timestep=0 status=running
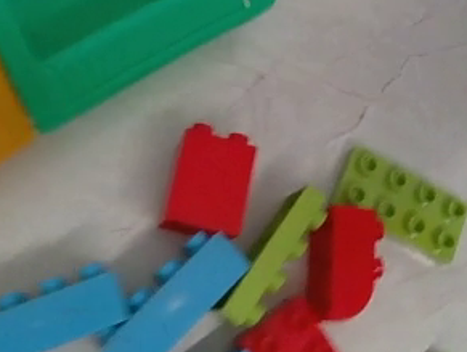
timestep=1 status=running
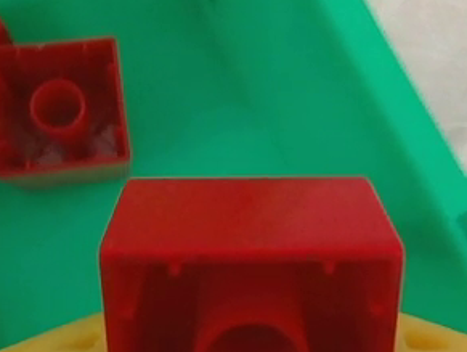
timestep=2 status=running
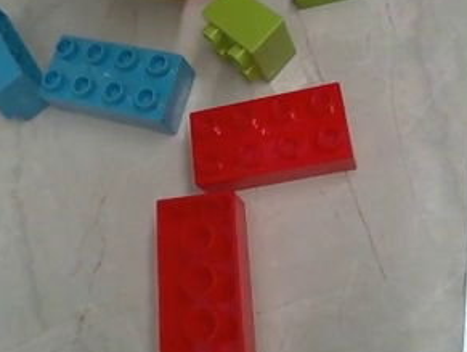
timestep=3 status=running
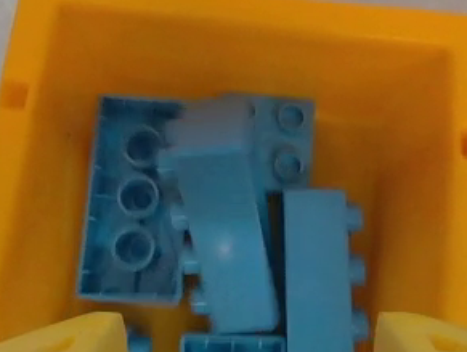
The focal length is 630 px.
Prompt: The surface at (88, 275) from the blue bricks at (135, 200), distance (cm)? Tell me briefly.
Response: Roughly 2.6 centimetres.

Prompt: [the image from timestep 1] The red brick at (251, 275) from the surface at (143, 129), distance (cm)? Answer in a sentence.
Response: They're about 13.4 centimetres apart.

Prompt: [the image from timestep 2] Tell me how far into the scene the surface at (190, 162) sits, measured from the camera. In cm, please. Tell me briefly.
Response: 27.8 centimetres.

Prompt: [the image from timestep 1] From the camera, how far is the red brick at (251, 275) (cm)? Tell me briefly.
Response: About 6.9 centimetres from the camera.

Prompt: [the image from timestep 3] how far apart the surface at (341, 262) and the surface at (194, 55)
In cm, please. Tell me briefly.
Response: Straight line: 7.4 centimetres.

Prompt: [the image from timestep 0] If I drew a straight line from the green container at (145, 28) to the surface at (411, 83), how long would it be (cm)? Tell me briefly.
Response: 14.8 centimetres or so.

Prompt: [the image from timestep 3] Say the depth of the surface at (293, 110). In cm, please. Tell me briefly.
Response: Looks like 20.4 centimetres.

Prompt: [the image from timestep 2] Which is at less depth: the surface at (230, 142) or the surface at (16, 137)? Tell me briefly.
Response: the surface at (230, 142)

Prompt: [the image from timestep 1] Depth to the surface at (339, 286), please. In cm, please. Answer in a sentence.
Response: The camera is 7.0 centimetres from the surface at (339, 286).

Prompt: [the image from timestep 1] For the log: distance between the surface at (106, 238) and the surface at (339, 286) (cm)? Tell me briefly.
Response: Estimated: 2.6 centimetres.

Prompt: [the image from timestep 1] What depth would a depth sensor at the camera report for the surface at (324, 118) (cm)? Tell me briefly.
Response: Estimated at 15.8 centimetres.

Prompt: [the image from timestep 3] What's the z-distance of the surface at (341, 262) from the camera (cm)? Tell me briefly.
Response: Approximately 18.8 centimetres.

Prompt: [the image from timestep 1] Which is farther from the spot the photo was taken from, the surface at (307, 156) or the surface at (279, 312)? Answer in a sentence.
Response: The farther one is the surface at (307, 156).

